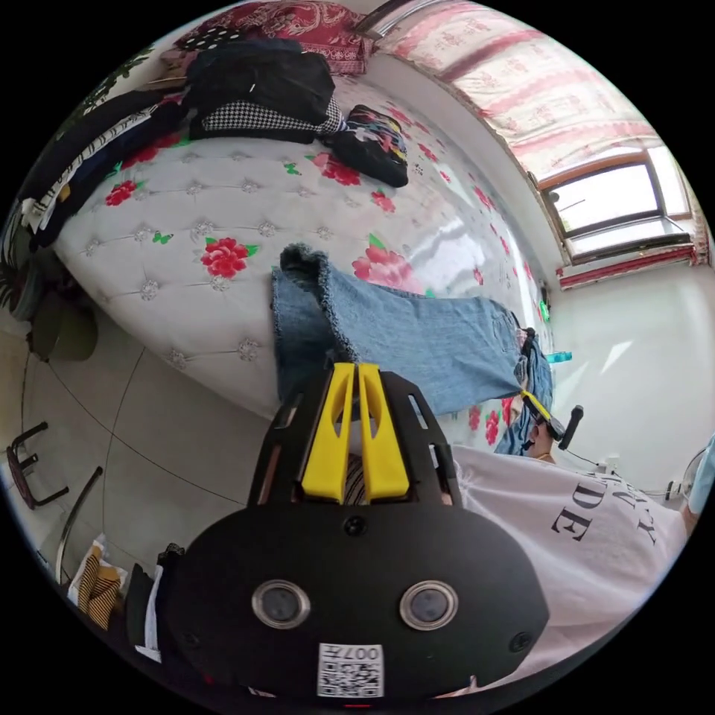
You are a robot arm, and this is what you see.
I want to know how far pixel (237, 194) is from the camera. 31.2 cm
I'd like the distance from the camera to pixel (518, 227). 145.2 cm
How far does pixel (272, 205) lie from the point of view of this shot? 35.4 cm
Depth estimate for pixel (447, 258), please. 66.5 cm
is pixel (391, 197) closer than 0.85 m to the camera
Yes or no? yes
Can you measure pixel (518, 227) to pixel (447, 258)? 178.0 cm
